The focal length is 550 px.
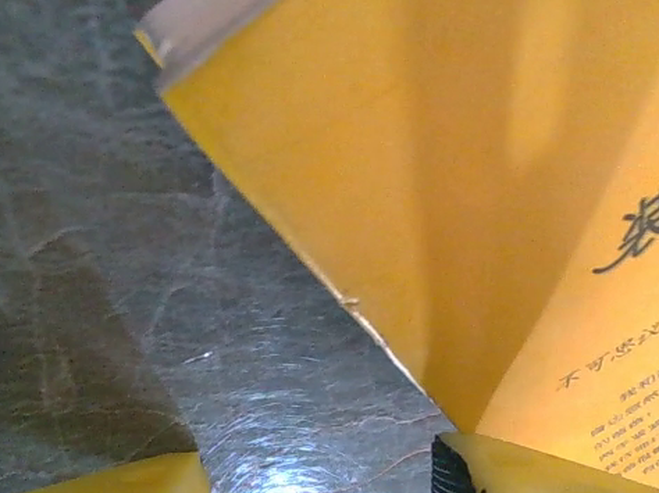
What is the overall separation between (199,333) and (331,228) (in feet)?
0.09

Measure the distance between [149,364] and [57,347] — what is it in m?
0.01

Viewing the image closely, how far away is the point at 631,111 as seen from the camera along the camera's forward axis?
61 mm

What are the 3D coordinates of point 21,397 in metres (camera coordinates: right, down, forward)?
(-0.041, 0.020, 0.070)

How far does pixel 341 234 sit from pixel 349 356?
0.03 m

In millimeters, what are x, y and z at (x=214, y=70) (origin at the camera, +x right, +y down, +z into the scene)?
(-10, -16, 48)

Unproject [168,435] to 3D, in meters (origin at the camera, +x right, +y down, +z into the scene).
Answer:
(-0.025, 0.030, 0.084)

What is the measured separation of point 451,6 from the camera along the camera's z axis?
0.05m

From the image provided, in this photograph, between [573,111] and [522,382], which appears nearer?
[573,111]

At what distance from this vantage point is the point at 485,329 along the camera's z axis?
7.5 cm

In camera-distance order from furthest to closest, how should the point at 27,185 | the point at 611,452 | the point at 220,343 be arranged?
the point at 611,452, the point at 220,343, the point at 27,185

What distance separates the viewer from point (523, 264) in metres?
0.07

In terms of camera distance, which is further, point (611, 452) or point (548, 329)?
point (611, 452)

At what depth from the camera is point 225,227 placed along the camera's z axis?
0.214 ft

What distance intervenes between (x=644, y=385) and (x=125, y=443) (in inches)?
3.45

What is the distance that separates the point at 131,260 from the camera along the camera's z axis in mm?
63

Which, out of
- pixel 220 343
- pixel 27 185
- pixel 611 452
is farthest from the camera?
pixel 611 452

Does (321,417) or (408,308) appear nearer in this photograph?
(408,308)

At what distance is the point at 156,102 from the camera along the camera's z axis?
0.177 feet

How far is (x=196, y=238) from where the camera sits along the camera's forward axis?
65 millimetres

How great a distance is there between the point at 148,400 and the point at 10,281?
1.09 inches

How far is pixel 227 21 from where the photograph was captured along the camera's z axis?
0.05m
